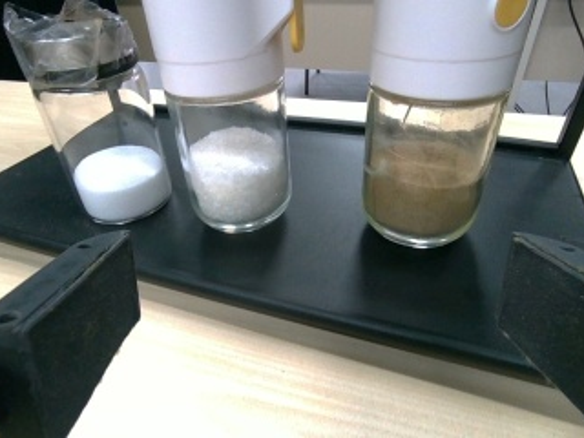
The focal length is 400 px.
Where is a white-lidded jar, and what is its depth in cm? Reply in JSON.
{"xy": [449, 42], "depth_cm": 14.2}
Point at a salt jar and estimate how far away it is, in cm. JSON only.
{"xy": [75, 50], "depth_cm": 18.2}
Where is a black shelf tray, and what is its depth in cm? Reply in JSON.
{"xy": [314, 271], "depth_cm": 20.1}
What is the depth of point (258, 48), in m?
0.167
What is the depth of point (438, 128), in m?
0.162
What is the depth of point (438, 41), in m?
0.143
